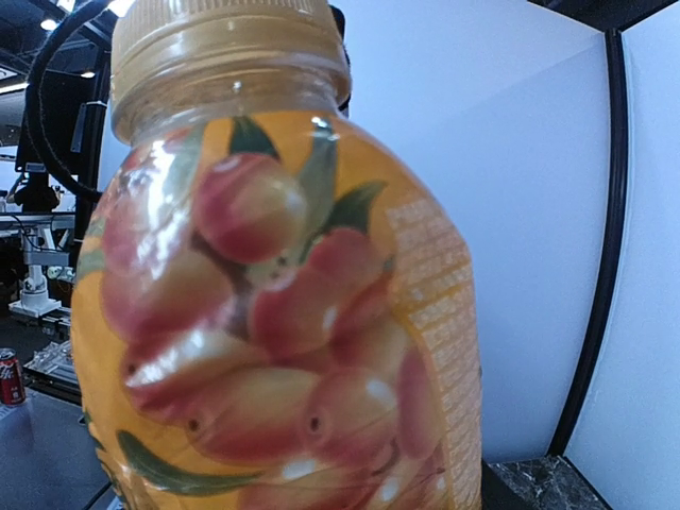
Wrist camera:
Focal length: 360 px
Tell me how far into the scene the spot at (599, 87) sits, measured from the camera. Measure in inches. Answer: approx. 21.8in
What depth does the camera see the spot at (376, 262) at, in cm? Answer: approx. 6.4cm
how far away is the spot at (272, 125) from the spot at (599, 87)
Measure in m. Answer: approx. 0.817m
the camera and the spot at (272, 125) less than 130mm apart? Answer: yes
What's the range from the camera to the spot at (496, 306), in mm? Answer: approx. 609mm
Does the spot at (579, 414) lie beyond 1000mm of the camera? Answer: no
